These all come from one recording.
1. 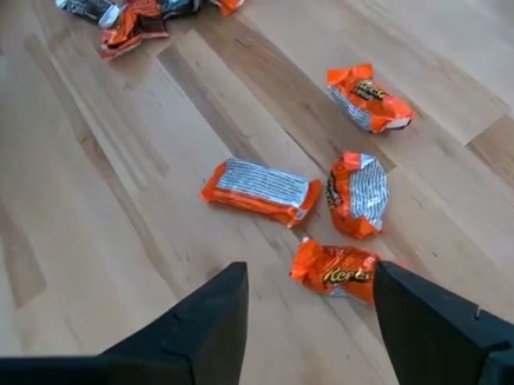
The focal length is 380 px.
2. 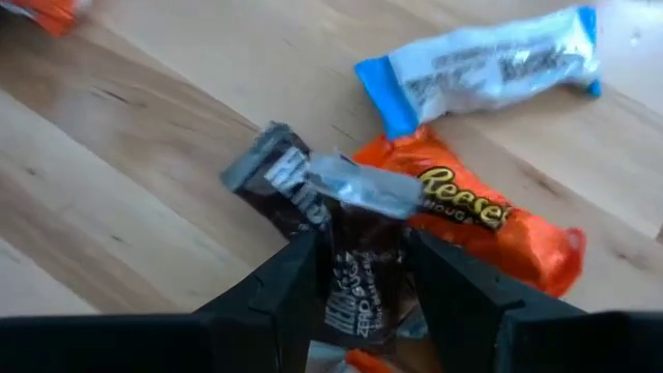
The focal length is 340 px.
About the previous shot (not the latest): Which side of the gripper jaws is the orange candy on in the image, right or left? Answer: Right
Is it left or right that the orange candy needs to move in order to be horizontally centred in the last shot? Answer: Left
